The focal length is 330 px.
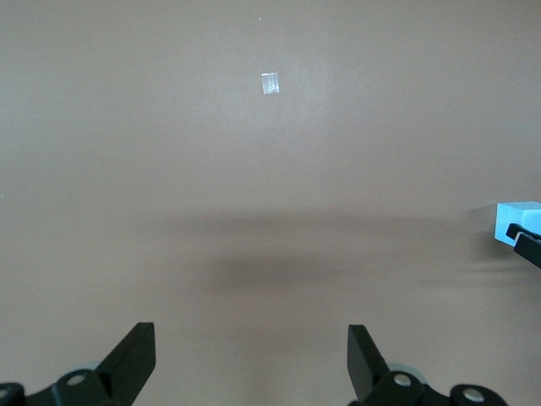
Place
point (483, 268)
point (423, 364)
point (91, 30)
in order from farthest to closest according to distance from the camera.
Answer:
point (423, 364), point (483, 268), point (91, 30)

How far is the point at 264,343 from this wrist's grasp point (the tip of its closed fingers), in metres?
0.469

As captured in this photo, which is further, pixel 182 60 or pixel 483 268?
pixel 483 268

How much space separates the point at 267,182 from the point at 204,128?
5.16 inches

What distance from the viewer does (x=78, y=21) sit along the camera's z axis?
1.593 feet

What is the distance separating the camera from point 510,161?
524 mm

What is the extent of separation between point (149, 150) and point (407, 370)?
0.602 metres

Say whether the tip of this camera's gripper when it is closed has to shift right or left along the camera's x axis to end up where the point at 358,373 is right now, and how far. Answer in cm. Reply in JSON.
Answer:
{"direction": "right", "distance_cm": 4.5}

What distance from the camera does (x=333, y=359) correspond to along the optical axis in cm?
60.1

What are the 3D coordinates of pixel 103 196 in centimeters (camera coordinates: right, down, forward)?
(-28.2, -1.7, 54.1)

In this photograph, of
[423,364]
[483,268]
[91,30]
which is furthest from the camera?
[423,364]

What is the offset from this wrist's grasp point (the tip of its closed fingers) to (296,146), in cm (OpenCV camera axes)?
(4.7, -15.8, 35.8)

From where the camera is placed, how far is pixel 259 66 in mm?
497

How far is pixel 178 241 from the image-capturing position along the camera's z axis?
0.556 meters

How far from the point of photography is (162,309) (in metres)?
0.583

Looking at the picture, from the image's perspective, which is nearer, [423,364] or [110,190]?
[110,190]

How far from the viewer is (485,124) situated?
0.512m

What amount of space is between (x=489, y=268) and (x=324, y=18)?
0.494 metres

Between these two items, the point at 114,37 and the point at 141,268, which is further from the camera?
the point at 141,268

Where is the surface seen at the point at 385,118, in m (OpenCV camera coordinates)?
(0.177, -0.138, 0.512)

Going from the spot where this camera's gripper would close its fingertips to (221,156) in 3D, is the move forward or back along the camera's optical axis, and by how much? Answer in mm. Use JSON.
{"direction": "forward", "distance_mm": 362}

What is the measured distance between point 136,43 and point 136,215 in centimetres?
26.8

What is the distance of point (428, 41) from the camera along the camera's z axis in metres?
0.488

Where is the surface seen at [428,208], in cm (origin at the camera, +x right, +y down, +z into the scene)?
(25.8, 0.3, 54.1)

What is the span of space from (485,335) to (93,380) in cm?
67.9

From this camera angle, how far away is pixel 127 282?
572 mm

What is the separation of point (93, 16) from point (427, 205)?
597mm
